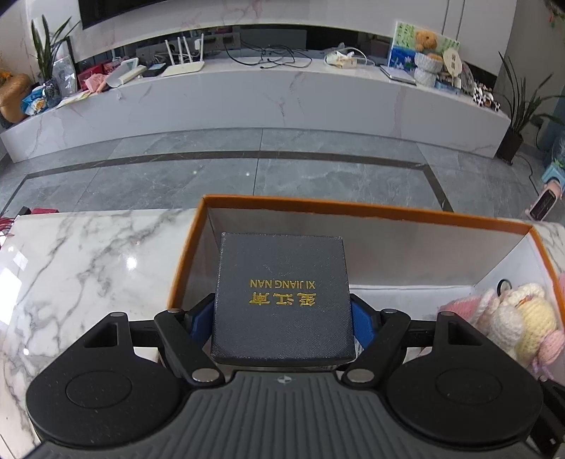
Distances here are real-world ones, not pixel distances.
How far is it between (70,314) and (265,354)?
0.865 feet

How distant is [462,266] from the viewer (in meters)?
0.217

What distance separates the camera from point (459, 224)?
0.568 feet

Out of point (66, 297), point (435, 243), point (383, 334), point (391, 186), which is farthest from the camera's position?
point (391, 186)

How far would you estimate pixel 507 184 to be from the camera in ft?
3.549

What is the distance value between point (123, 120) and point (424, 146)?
159.1 cm

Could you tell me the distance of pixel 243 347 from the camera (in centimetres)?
11.1

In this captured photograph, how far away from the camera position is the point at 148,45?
3.253ft

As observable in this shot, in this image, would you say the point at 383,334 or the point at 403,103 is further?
the point at 403,103

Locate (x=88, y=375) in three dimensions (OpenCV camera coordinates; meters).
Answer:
(-0.053, 0.038, 0.050)

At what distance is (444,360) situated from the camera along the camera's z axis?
0.060 metres

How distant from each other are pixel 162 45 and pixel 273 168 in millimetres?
919

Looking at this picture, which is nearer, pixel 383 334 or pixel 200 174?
pixel 383 334

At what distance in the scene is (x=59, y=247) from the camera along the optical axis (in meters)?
0.274

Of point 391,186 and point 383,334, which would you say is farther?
point 391,186

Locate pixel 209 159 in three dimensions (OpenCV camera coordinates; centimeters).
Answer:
(-31.5, -32.4, 105.1)

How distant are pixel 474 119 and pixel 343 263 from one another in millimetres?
1487

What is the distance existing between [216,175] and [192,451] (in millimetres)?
1023

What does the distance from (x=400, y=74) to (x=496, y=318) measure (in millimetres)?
1316

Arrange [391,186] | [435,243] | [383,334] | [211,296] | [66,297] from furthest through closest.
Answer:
[391,186]
[66,297]
[435,243]
[211,296]
[383,334]

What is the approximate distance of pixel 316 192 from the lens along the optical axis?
943mm

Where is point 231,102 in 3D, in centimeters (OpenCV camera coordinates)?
(-24.0, -61.3, 108.4)

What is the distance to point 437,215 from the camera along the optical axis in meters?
0.169
